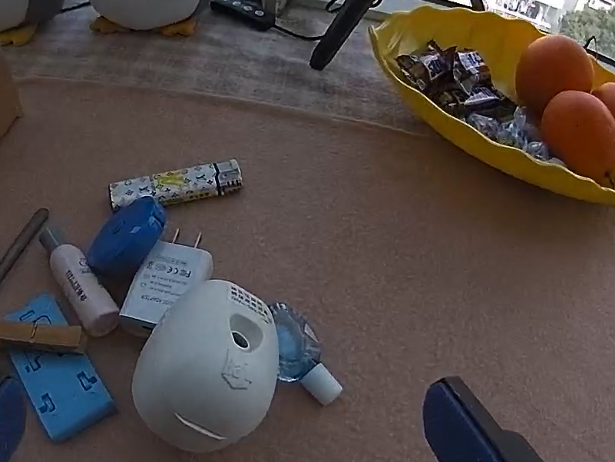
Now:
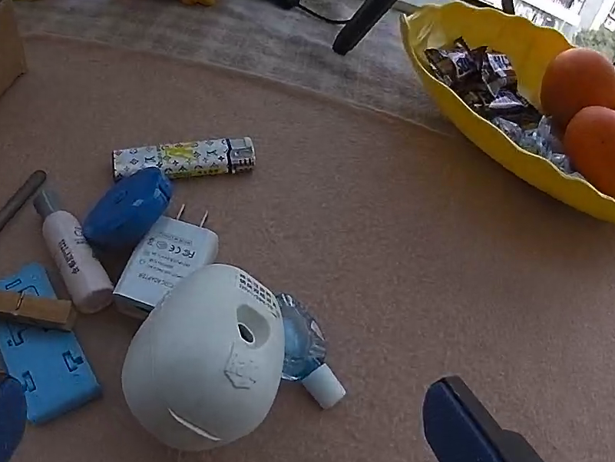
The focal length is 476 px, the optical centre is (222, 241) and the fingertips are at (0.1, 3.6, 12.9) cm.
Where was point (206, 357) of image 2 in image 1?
[204, 364]
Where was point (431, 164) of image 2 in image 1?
[411, 166]
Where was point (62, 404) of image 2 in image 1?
[80, 421]
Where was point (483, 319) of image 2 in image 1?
[472, 308]
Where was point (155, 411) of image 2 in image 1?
[162, 416]
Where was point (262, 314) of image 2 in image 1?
[255, 321]
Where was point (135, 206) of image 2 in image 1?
[133, 233]
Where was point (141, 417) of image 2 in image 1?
[151, 423]
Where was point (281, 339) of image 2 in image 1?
[275, 343]
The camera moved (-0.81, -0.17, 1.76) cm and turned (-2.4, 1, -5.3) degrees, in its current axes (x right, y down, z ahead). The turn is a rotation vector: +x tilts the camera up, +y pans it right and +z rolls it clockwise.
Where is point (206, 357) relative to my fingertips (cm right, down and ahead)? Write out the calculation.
Same point in image 1: (204, 364)
Lens distortion: small
With the camera's turn undone = (204, 364) rotated by (2.4, -1, 5.3) degrees = (186, 341)
Parallax in x = 186 - 206 = -20 px
Pixels from centre = 186 - 222 = -36 px
Depth = (focal length * move right - pixels from centre * move ahead) / parallax = (476 * (-0.81) - (-36) * 1.76) / (-20) = (-385.56 - (-63.36)) / (-20) = -322.2 / (-20) = 16.1 cm
Right of the camera = (x - centre x) * depth / focal length = (206 - 222) * 16.1 / 476 = -0.5 cm
Down from the camera = (y - centre y) * depth / focal length = (357 - 241) * 16.1 / 476 = 3.9 cm
From the fingertips = (right, down, depth) - fingertips = (-0.5, 3.9, 16.1) - (0.1, 3.6, 12.9) = (-0.6, 0.3, 3.2) cm
Between the fingers? no
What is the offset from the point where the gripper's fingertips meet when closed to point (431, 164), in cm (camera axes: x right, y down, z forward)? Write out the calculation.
Same point in image 1: (411, 166)
Lens distortion: too large to triangulate
Depth by eye: about 29.0 cm
Right of the camera: about 13.8 cm
Down from the camera: about -5.1 cm
From the fingertips = (right, down, depth) - fingertips = (13.8, -5.1, 29.0) - (0.1, 3.6, 12.9) = (13.7, -8.7, 16.1) cm
Between the fingers? no
